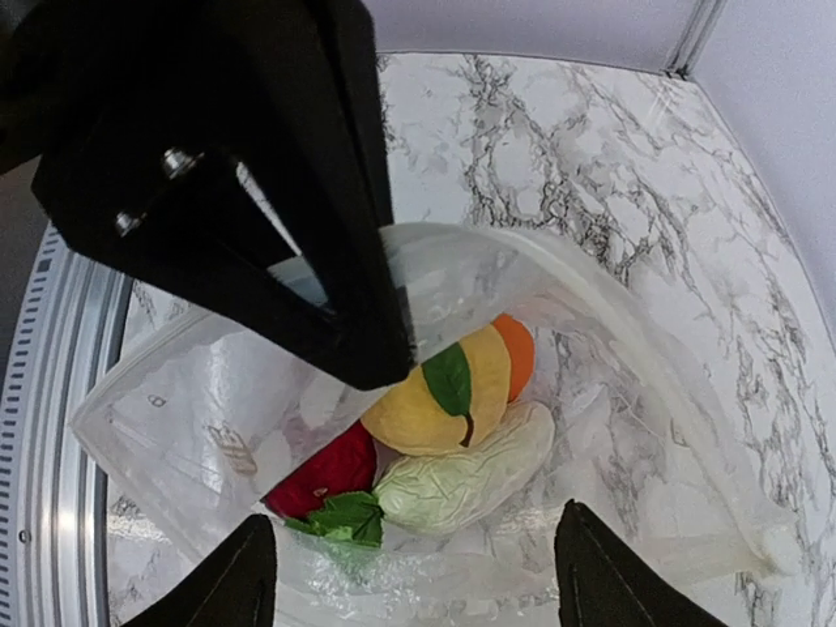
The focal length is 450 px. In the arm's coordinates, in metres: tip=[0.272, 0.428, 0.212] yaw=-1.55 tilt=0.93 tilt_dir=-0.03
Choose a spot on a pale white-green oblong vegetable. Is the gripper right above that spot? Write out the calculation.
Pale white-green oblong vegetable: at (427, 495)
Where the gripper would land: (395, 531)
Gap right in the picture ≈ 0.014 m
Gap up in the picture ≈ 0.017 m
Picture right, in the arm's axes = (cos(yaw), sin(yaw)) = (cos(-1.55), sin(-1.55)) = (0.021, -1.000)
Picture up, in the arm's axes = (-sin(yaw), cos(yaw)) = (1.000, 0.021)
Move = gap right × picture right + gap up × picture up = 0.014 × (0.021, -1.000) + 0.017 × (1.000, 0.021) = (0.017, -0.014) m
Goal = tip + move = (0.272, 0.428) + (0.017, -0.014) = (0.289, 0.414) m
Length of the move = √(0.017² + (-0.014)²) = 0.022 m
Lined up (within 0.02 m)? 0.022 ≥ 0.02, so no
